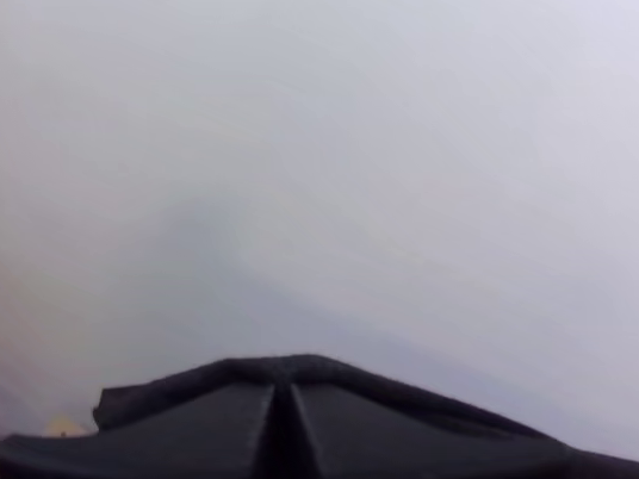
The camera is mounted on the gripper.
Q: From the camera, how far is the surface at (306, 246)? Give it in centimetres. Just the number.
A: 40.6
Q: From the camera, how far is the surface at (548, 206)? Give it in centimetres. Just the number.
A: 35.9
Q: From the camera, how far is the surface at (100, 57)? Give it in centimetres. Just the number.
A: 35.4
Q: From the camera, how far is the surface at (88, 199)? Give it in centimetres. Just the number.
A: 40.9
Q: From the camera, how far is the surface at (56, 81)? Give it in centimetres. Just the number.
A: 36.4
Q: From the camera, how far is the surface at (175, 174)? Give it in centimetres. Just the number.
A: 39.3
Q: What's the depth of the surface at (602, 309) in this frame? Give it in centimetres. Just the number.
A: 38.1
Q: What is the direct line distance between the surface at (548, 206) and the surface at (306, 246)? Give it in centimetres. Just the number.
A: 24.7
